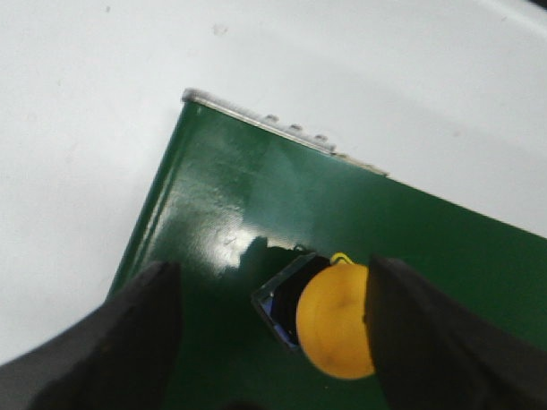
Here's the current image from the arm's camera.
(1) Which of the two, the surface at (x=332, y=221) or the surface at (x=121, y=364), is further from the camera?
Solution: The surface at (x=332, y=221).
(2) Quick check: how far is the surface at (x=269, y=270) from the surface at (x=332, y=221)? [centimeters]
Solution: Approximately 4.1 centimeters.
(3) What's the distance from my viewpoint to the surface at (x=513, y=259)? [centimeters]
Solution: Approximately 24.2 centimeters.
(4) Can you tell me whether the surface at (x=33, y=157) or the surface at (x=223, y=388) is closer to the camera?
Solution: The surface at (x=223, y=388).
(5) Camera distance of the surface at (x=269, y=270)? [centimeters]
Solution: Approximately 21.9 centimeters.
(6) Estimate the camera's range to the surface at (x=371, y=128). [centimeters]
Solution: Approximately 30.6 centimeters.
